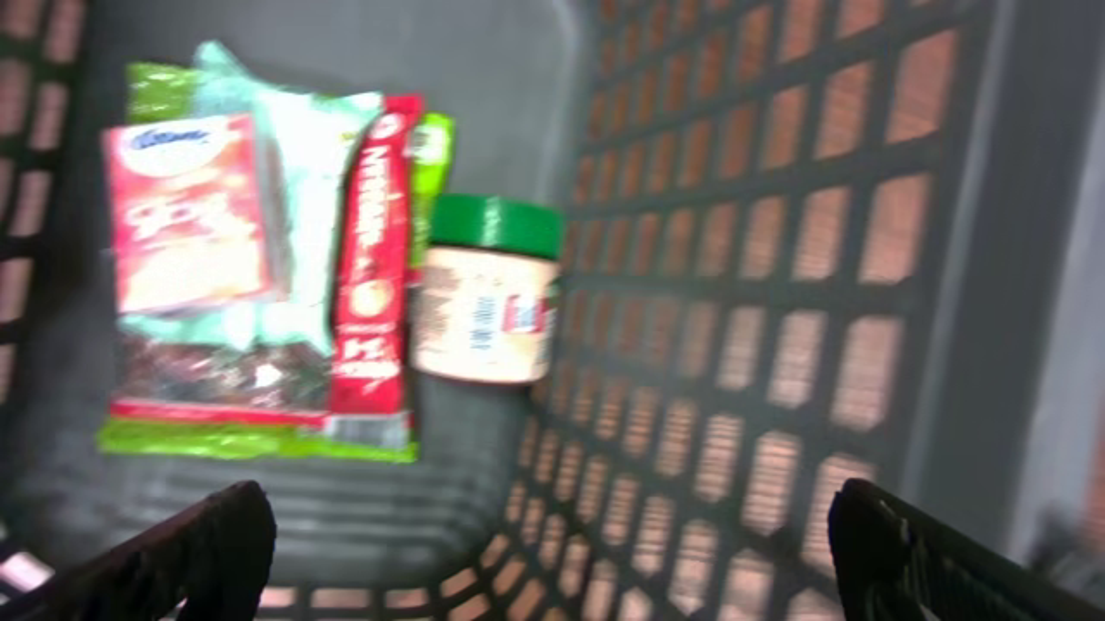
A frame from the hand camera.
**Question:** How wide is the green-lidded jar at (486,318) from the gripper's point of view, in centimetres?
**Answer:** 6.2 cm

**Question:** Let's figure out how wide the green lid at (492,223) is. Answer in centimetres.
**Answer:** 2.3 cm

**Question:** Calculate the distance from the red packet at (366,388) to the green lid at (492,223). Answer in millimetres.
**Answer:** 94 mm

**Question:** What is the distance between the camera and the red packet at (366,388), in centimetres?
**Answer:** 25.3 cm

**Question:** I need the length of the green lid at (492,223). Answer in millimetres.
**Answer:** 61 mm

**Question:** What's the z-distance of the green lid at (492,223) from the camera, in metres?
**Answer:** 0.248 m

